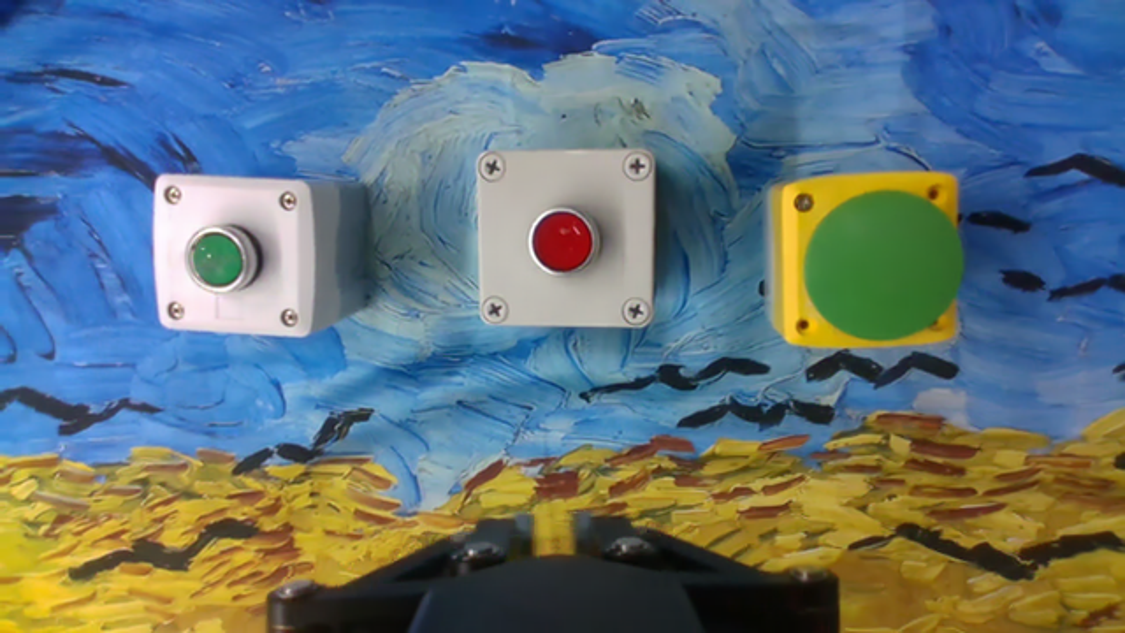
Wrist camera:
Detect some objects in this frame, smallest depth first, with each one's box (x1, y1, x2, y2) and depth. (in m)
1. gray box with red button: [476, 149, 656, 327]; 0.310 m
2. yellow box with green button: [766, 172, 963, 348]; 0.312 m
3. white box with green button: [153, 174, 369, 338]; 0.337 m

